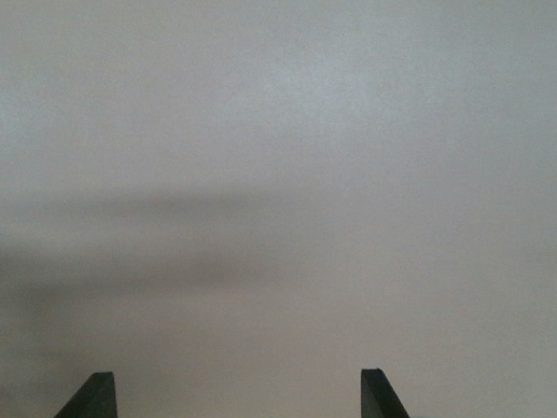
Give me the depth of pixel 161,82.
1) 0.53 meters
2) 0.99 meters
1) 0.53 meters
camera to pixel 266,351 distance pls
1) 0.89 meters
2) 1.32 meters
3) 0.40 meters
4) 0.60 meters
4) 0.60 meters
Is pixel 115,64 nearer to the camera than pixel 361,339, or the other way round?
1) pixel 115,64
2) pixel 361,339
1) pixel 115,64
Compute the depth of pixel 103,156 in camera coordinates.
1) 0.54 meters
2) 0.84 meters
3) 2.01 meters
4) 1.30 meters
1) 0.54 meters
